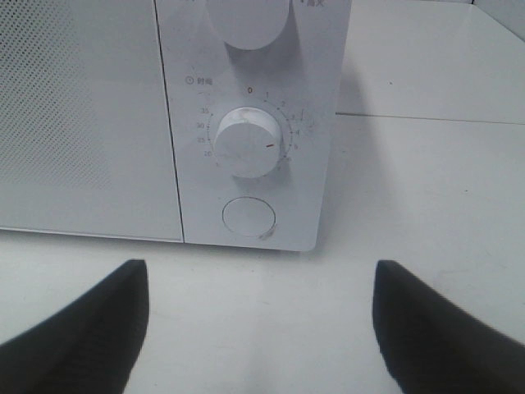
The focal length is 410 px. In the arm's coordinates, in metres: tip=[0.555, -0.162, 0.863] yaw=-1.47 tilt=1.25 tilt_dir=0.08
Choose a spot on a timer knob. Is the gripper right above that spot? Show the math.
Timer knob: at (248, 142)
Going straight down, the gripper lands: below the picture
Gap right in the picture ≈ -0.005 m
Gap up in the picture ≈ 0.110 m
Picture right, in the arm's axes = (cos(yaw), sin(yaw)) = (cos(-1.47), sin(-1.47)) = (0.101, -0.995)
Picture up, in the arm's axes = (-sin(yaw), cos(yaw)) = (0.995, 0.101)
Move = gap right · picture right + gap up · picture up = -0.005 · (0.101, -0.995) + 0.110 · (0.995, 0.101) = (0.109, 0.016) m
Target = tip + move = (0.555, -0.162) + (0.109, 0.016) = (0.664, -0.146) m
Distance to move = √(0.109² + 0.016²) = 0.110 m
Lined up (within 0.02 m)? 0.110 ≥ 0.02, so no
